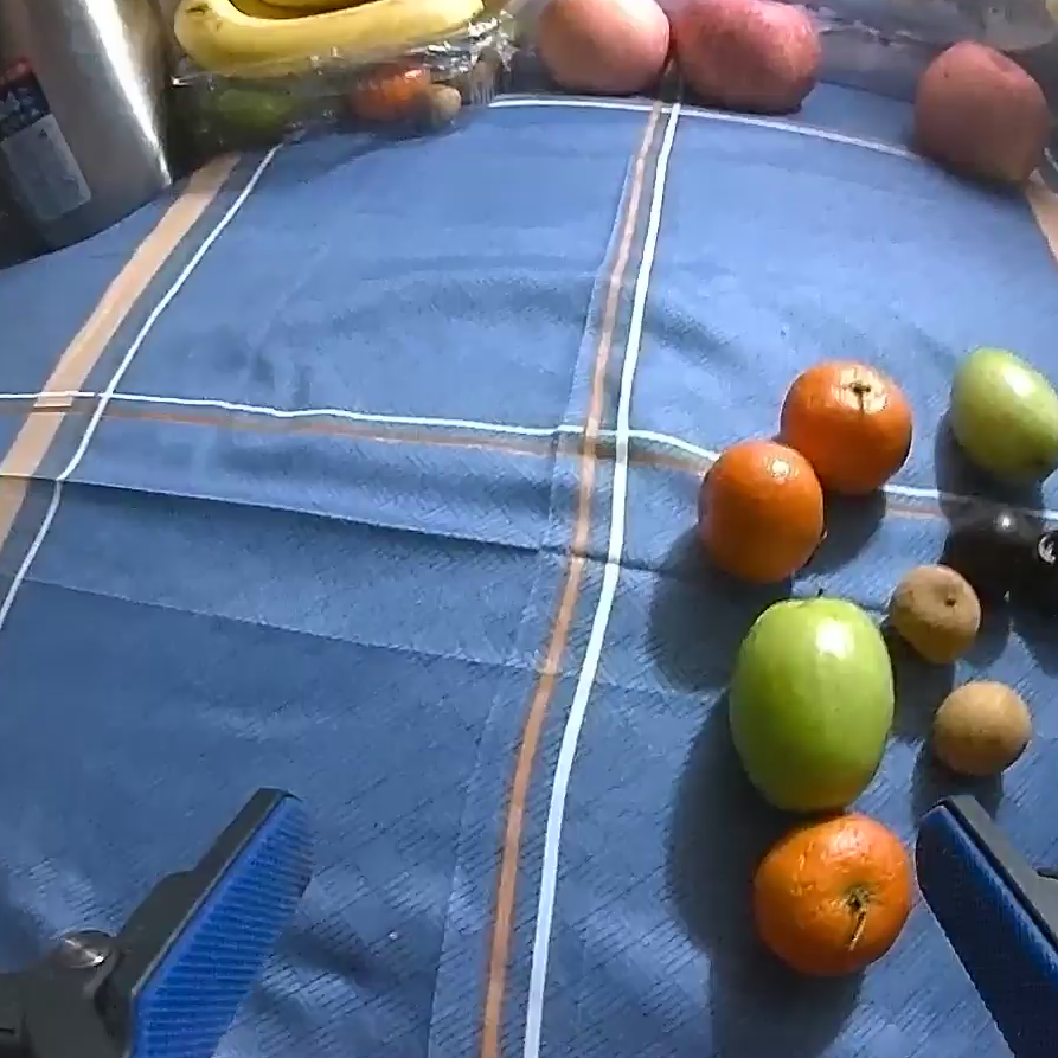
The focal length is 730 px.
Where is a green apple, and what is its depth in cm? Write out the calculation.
Pixel: (809, 691)
Edges: (811, 598), (811, 810)
Apparent size = 810 - 598 = 212 px
Actual size ~ 4.8 cm
Distance from the camera = focal length * actual size / apparent size = 730 * 4.8 / 212 = 16.5 cm
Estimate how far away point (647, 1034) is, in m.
0.144
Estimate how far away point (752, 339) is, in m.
0.238
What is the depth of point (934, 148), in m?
0.303
